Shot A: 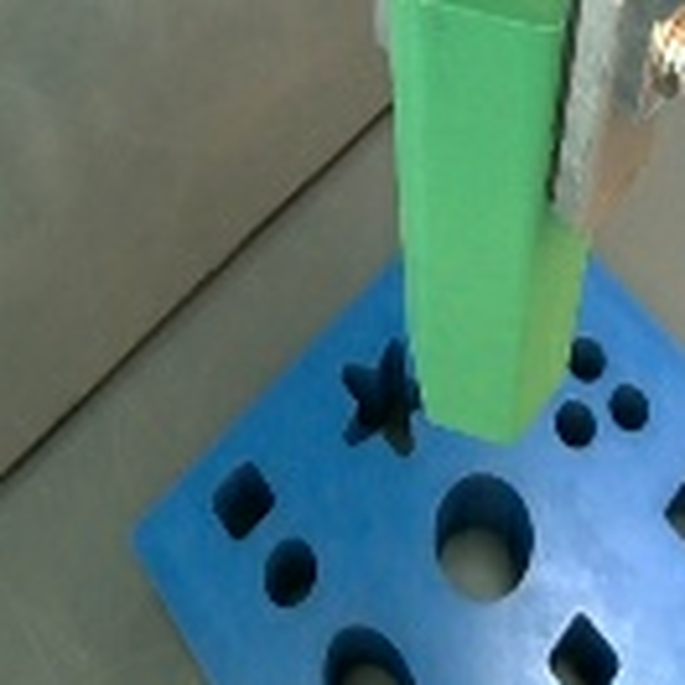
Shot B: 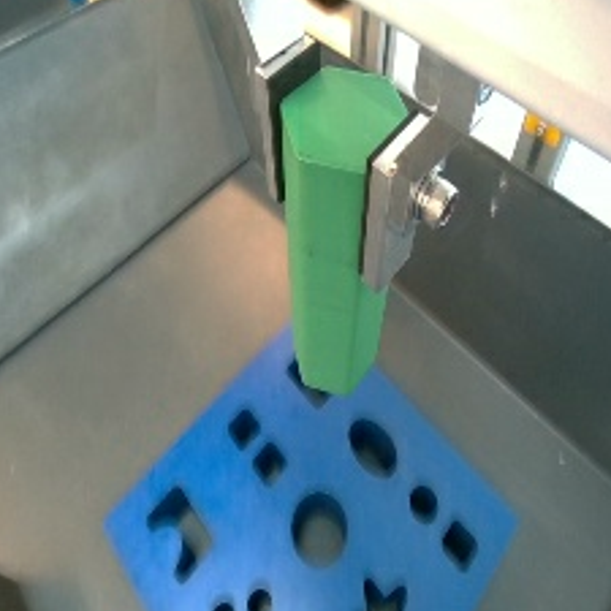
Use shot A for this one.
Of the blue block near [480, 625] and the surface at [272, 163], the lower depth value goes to the blue block near [480, 625].
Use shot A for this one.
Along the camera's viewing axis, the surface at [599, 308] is 392 millimetres out.
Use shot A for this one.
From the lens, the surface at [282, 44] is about 467 millimetres away.
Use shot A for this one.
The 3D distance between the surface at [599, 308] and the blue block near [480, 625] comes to 132 millimetres.
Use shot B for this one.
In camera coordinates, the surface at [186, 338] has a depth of 469 millimetres.
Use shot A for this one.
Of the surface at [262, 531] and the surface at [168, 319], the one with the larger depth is the surface at [168, 319].
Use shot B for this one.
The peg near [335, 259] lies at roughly 137 millimetres from the camera.
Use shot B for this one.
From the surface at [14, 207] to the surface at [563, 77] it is 531 millimetres.
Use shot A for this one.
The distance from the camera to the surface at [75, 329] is 442 millimetres.
